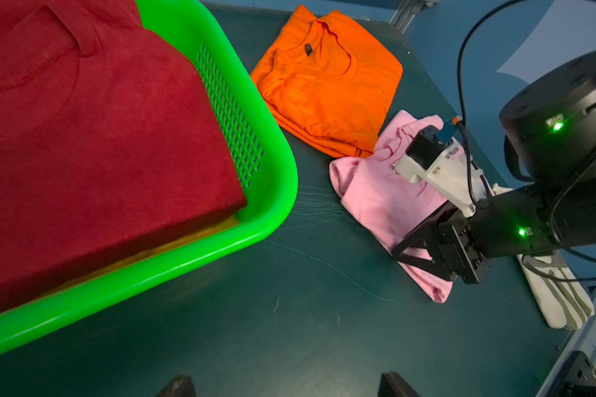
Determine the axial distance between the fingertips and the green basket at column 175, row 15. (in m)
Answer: 0.237 m
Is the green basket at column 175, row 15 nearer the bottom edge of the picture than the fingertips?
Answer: no
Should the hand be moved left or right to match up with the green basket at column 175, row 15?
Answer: left
